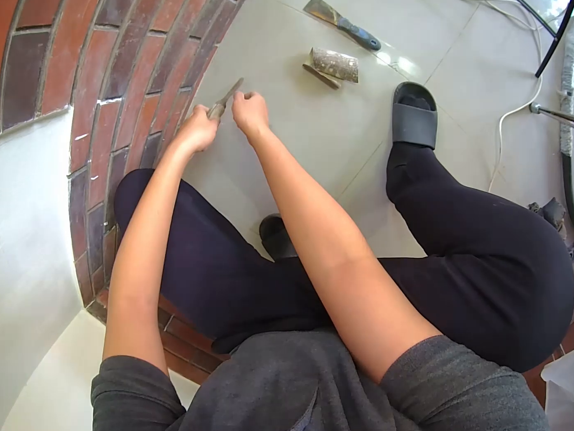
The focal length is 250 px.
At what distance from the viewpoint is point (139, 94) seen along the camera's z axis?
38.8 centimetres

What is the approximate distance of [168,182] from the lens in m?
0.353

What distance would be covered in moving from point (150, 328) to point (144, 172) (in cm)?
31.7

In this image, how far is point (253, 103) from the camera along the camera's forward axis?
438mm

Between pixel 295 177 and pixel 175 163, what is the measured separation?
0.185 meters

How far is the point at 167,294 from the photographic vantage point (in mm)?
417

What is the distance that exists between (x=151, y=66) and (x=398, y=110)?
0.524 metres

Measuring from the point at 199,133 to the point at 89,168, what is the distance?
0.233 metres

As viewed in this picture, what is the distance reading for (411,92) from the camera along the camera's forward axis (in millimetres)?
474

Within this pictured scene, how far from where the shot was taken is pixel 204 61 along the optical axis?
521 mm

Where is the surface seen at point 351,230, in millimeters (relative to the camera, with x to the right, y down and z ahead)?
(81, 19, 312)

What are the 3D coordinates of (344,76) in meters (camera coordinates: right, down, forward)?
(0.129, -0.310, 0.497)

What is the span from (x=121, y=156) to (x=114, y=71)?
0.218 m

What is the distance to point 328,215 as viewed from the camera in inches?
12.84

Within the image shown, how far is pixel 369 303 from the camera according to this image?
22.9cm

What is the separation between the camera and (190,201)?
44.7 cm

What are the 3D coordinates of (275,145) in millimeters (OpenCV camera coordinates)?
(-19, -110, 390)
